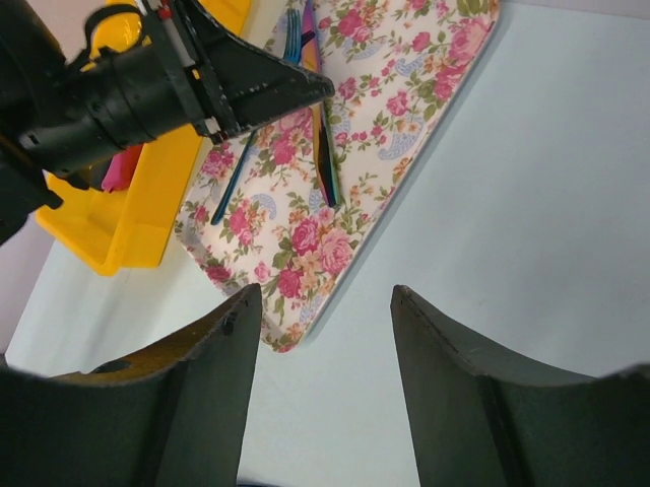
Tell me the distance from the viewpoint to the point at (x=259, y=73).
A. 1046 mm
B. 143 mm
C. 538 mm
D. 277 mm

D

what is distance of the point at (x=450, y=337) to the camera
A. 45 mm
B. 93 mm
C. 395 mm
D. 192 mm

B

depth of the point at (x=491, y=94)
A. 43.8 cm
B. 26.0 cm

B

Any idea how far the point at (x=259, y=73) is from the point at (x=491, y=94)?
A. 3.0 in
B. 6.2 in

B

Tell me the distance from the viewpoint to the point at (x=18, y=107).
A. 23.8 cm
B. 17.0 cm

A

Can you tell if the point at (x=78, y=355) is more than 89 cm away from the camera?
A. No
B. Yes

A

